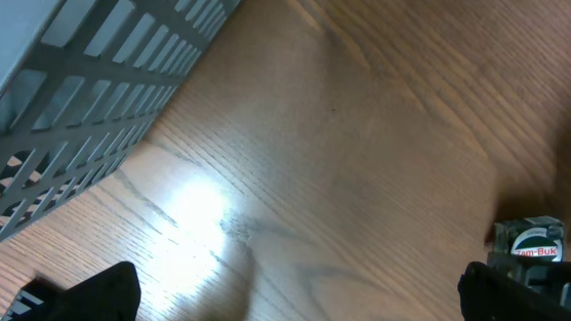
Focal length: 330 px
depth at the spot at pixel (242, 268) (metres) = 0.36
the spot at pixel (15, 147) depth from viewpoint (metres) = 0.14
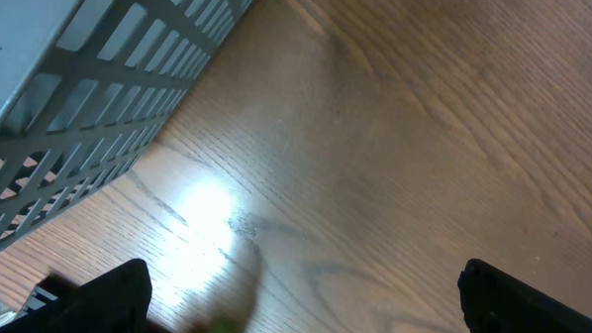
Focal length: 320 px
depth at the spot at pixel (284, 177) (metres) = 0.35
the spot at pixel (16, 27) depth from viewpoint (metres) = 0.08
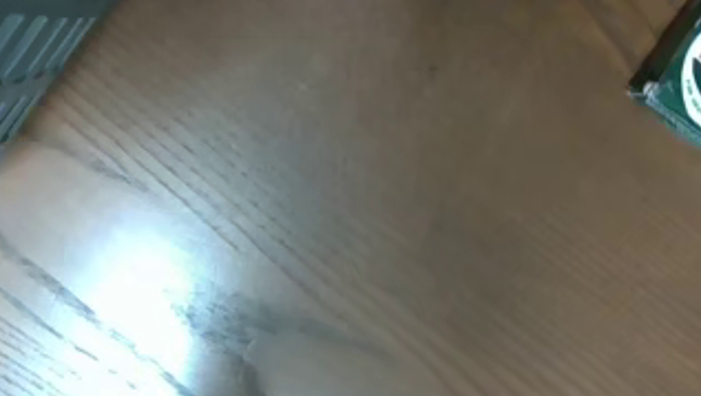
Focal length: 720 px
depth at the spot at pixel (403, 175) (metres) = 0.35
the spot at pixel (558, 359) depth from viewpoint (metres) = 0.37
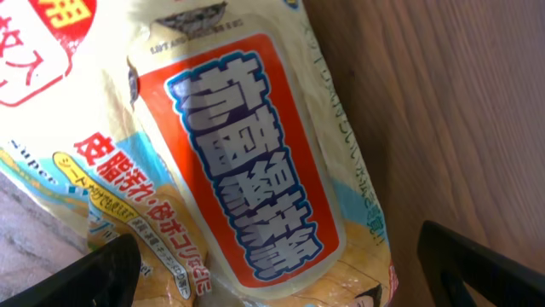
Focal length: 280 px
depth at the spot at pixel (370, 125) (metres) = 0.17
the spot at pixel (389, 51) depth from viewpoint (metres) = 0.17
